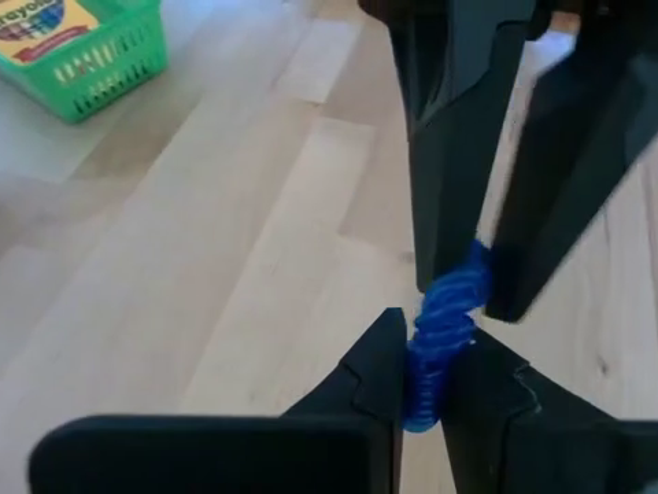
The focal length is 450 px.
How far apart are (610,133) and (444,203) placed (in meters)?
0.033

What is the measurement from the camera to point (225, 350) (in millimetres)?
238

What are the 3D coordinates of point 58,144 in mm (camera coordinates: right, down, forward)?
(-189, -72, 333)

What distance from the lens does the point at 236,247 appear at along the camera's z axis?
0.274 meters

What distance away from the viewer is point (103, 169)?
316mm

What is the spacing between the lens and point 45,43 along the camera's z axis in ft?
1.136

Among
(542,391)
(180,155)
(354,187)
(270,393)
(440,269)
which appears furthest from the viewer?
(180,155)

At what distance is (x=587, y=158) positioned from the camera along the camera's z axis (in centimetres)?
7.7

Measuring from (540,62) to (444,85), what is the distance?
339 millimetres

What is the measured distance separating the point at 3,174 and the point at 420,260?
33.2cm

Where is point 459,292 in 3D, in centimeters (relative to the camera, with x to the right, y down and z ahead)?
(2.5, 0.9, 8.2)

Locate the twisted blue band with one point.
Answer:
[421, 391]

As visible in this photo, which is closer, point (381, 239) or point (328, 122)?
point (381, 239)

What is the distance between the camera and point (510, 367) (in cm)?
7.1

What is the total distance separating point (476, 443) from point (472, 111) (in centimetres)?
5.6

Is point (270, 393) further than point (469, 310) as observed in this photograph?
Yes

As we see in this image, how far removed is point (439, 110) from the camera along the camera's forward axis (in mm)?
80

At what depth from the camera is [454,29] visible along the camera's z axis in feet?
0.245
